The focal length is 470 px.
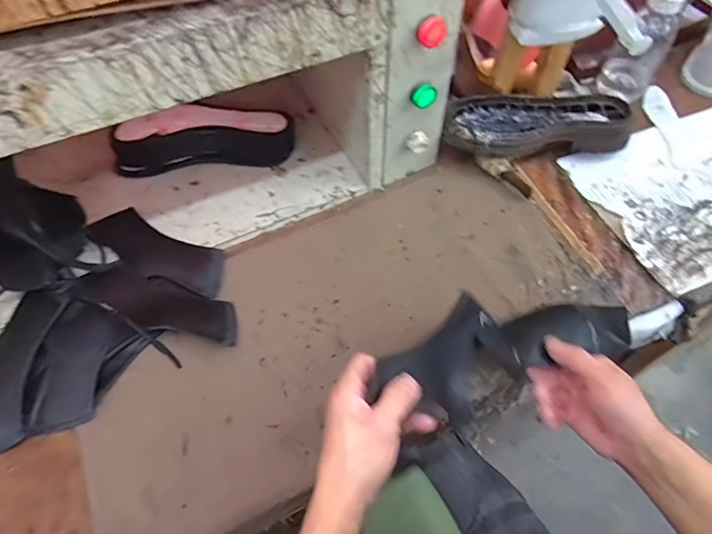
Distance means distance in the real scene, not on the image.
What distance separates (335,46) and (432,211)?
0.256 metres

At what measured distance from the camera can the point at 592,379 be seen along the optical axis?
0.429 meters

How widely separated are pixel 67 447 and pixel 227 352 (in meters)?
0.172

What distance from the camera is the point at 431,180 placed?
64.3 centimetres

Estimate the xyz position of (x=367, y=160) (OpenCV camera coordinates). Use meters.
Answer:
(0.015, -0.133, 0.594)

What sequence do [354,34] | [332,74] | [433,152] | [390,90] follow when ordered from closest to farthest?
[354,34], [390,90], [332,74], [433,152]

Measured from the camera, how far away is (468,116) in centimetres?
63.4

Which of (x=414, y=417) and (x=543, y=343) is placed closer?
(x=414, y=417)

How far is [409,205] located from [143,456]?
0.418m

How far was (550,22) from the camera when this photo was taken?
1.849ft

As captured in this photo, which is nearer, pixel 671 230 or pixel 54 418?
pixel 54 418

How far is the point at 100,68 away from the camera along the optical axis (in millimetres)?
364

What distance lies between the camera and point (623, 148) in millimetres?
639

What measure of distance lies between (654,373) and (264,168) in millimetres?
1102

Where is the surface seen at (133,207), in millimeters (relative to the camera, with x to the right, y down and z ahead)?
(-284, -76, 616)

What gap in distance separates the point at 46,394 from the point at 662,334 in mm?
691

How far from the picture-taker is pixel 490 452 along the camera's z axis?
3.636 ft

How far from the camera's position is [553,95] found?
2.271 feet

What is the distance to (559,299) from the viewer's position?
54.2cm

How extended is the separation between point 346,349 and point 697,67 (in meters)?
0.720

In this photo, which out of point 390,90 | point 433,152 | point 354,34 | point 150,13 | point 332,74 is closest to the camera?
point 150,13

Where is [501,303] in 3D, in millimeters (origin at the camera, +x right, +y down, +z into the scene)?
(171, 43, 553)

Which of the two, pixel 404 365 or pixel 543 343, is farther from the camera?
pixel 543 343
